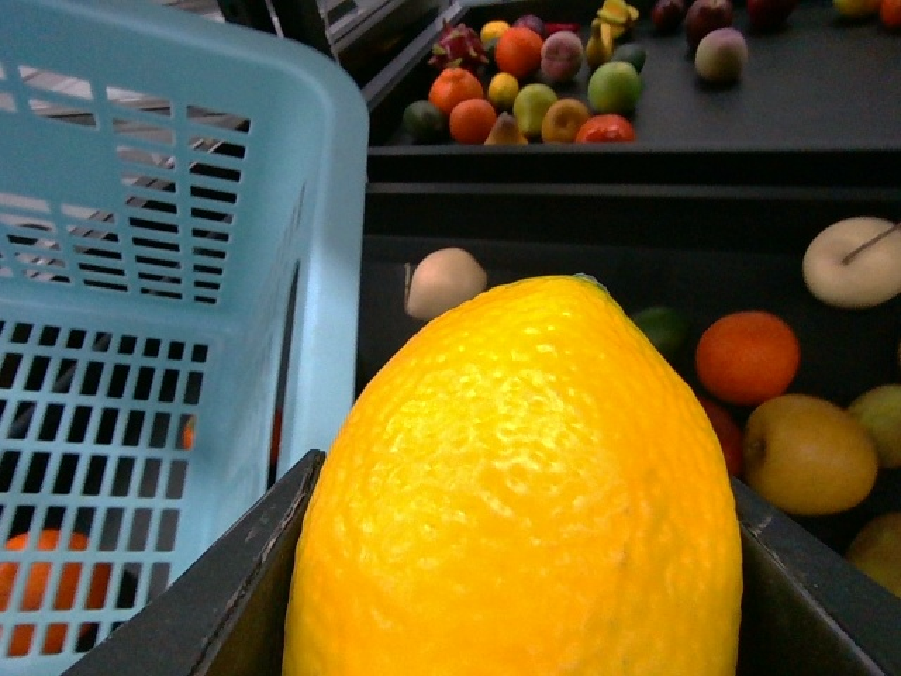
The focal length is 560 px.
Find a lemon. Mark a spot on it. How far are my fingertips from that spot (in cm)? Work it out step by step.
Where the fingertips would meet: at (494, 470), depth: about 10.0 cm
Lemon: at (504, 85), depth: about 92.2 cm
Forward = object depth - fingertip depth = 92.2 - 10.0 = 82.2 cm
Right of the fingertips: about 8.1 cm
Down from the fingertips: about -45.1 cm
Straight-line distance = sqrt(forward^2 + right^2 + down^2) = sqrt(82.2^2 + 8.1^2 + (-45.1)^2) = 94.1 cm
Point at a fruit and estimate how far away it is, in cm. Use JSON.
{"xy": [489, 521], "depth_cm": 6.3}
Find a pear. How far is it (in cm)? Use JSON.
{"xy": [504, 133], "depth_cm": 85.9}
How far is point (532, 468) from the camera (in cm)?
6.4
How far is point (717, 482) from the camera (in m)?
0.072
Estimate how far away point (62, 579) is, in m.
0.287
